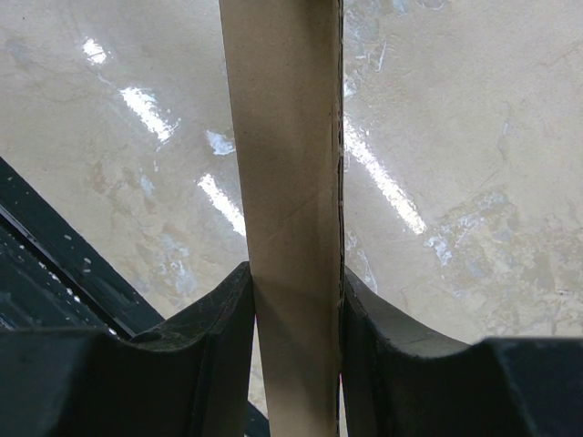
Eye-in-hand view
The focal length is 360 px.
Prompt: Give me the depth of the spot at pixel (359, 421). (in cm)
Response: 8.8 centimeters.

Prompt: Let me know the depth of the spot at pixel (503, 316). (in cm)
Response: 32.2 centimeters.

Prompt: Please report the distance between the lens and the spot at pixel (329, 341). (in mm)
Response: 136 millimeters.

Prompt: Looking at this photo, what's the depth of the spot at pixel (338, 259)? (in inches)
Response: 4.9 inches.

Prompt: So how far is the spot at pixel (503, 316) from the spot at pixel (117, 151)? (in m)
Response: 0.360 meters.

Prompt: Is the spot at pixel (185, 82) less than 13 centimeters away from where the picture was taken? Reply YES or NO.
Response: NO.

